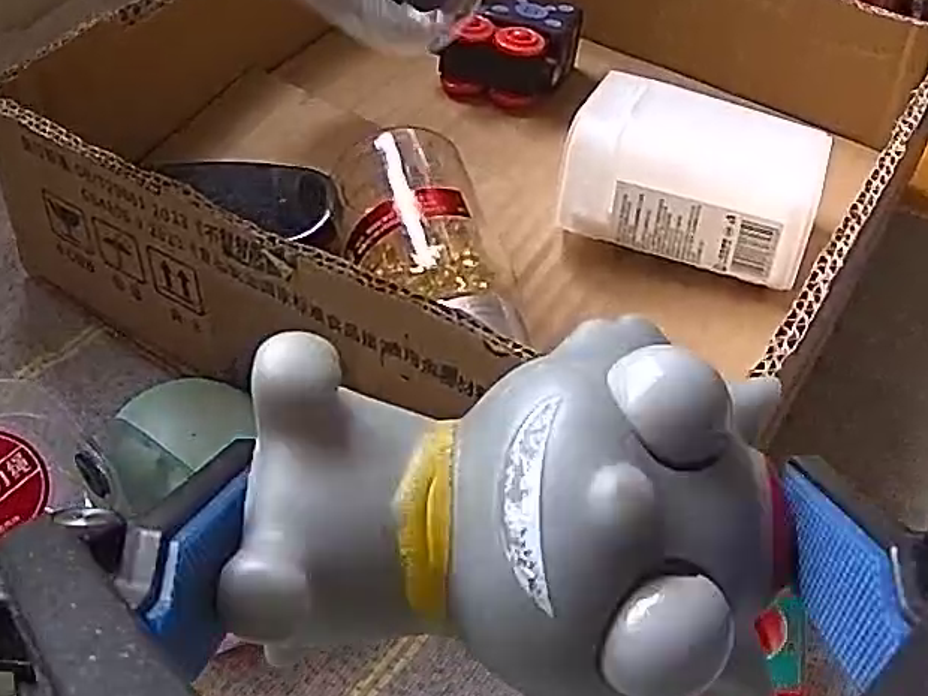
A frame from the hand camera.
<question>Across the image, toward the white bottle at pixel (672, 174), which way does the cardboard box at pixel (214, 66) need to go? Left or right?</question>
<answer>Right.</answer>
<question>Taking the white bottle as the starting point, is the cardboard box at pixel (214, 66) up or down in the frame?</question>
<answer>Up.</answer>
